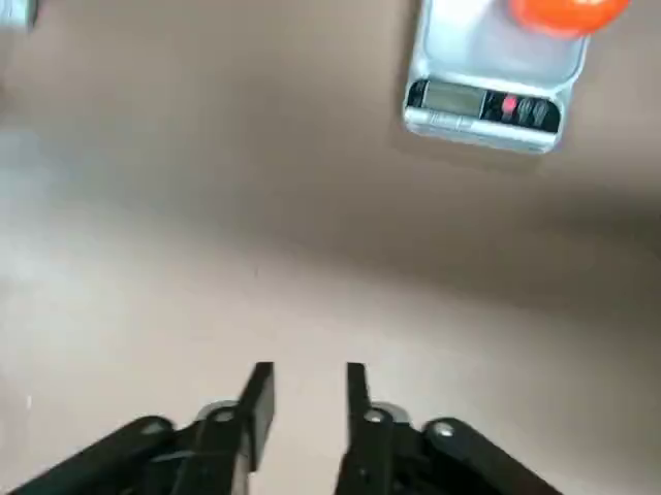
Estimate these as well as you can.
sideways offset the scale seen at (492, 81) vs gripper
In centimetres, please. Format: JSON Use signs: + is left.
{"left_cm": -14.6}

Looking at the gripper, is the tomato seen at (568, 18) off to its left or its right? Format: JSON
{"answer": "right"}

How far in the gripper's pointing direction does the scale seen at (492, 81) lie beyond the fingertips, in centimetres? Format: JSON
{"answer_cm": 22.4}

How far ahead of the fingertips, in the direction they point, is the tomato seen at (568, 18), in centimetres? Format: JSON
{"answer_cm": 16.9}

